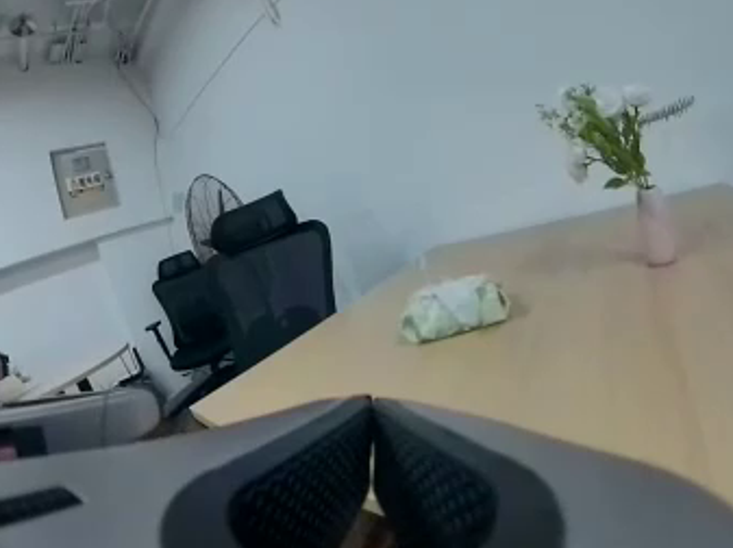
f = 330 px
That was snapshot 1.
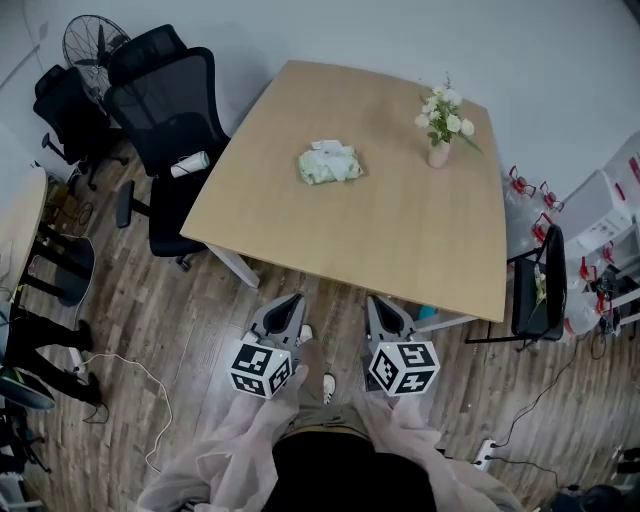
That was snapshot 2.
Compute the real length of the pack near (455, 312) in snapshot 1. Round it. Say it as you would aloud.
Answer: Six inches
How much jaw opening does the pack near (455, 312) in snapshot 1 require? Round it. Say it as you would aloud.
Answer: Three inches
